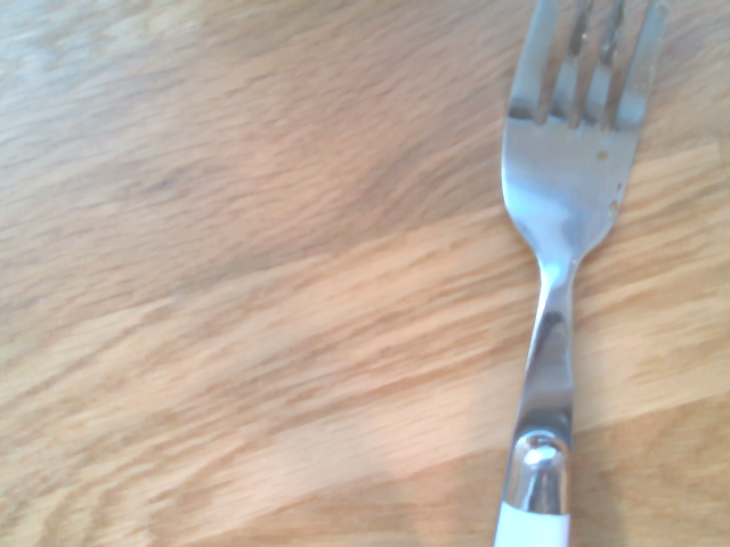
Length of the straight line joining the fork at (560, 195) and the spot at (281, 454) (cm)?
9.1 centimeters
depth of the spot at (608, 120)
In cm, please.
16.5 centimeters
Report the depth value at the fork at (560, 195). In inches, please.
6.4 inches
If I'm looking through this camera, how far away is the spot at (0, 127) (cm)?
16.5 centimeters
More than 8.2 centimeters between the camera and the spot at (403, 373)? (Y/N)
Y
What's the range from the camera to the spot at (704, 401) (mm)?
168 millimeters
